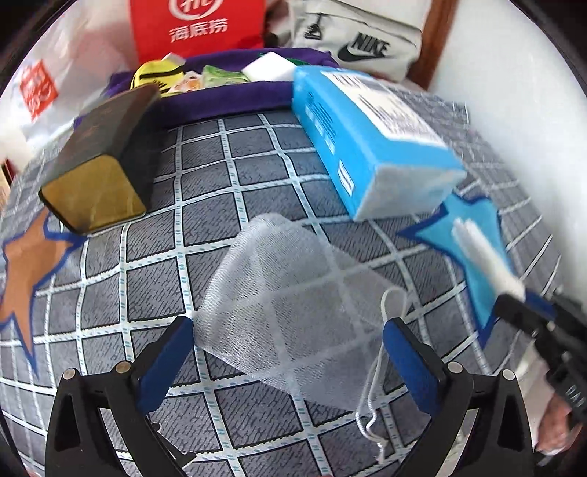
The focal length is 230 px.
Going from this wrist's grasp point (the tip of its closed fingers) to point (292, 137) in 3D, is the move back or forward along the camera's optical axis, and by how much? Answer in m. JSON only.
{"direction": "forward", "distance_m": 0.057}

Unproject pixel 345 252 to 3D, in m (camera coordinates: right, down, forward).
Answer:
(0.034, -0.002, 0.135)

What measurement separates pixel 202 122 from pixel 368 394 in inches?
10.50

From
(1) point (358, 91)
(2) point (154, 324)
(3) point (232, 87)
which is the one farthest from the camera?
(3) point (232, 87)

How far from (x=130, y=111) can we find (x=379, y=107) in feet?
0.587

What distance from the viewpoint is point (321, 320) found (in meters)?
0.116

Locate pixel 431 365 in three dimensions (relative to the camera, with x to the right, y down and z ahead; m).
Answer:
(0.052, 0.041, 0.064)

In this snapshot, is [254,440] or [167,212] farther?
[167,212]

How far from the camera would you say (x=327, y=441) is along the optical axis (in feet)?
0.284

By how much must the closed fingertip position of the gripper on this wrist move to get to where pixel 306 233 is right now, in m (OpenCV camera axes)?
(0.011, -0.048, 0.008)

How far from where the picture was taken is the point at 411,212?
15.4cm

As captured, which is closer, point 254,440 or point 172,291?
point 254,440

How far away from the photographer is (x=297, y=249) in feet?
0.438

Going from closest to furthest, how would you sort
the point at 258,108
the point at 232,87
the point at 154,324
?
the point at 154,324
the point at 232,87
the point at 258,108

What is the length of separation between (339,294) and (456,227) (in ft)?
0.303

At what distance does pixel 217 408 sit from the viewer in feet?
0.297

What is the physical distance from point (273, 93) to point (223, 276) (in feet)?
0.618

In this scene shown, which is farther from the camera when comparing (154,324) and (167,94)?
(167,94)

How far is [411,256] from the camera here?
0.138 m

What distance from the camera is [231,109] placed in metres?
0.190

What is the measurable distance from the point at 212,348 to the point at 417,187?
15.2cm

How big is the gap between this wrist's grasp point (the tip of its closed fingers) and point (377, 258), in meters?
0.064

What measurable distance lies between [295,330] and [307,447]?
67 mm

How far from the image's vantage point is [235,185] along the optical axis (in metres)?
0.153

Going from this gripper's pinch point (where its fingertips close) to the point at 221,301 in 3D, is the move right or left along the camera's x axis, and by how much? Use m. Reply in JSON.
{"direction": "left", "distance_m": 0.037}

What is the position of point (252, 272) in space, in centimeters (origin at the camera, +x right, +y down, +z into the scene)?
(-2.1, 1.0, 12.5)

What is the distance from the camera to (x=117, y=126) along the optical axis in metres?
0.095
